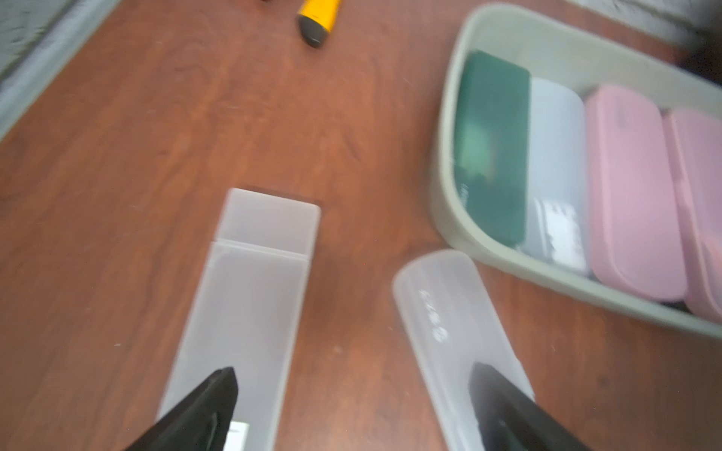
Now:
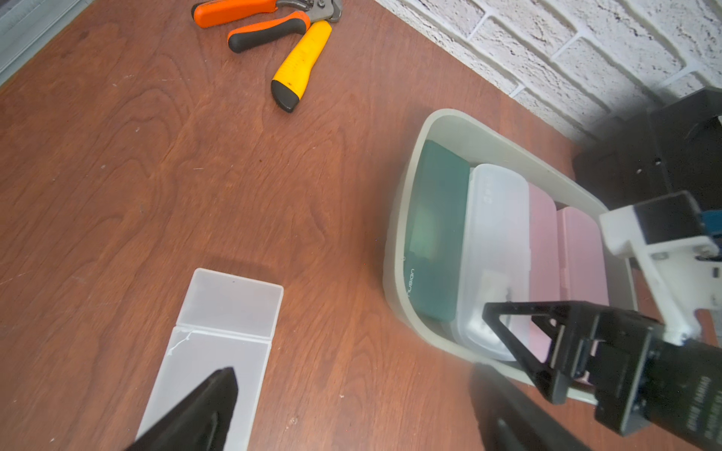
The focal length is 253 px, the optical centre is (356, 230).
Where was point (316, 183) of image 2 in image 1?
[350, 114]
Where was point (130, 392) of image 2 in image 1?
[180, 308]
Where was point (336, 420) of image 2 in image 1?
[385, 352]
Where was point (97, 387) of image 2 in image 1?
[153, 301]
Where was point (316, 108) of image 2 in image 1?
[345, 42]
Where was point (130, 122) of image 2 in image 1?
[173, 72]
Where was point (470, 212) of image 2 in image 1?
[534, 126]
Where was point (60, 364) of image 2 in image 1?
[122, 279]
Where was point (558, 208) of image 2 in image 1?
[665, 114]
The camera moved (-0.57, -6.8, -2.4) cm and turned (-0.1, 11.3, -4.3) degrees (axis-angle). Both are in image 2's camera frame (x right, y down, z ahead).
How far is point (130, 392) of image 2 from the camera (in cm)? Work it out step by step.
In image 1: (180, 308)
Lens distortion: small, but non-square pixels can throw off triangulation
Depth: about 18.5 cm
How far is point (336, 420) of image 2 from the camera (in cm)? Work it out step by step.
In image 1: (385, 352)
Lens distortion: small, but non-square pixels can throw off triangulation
Depth: about 22.7 cm
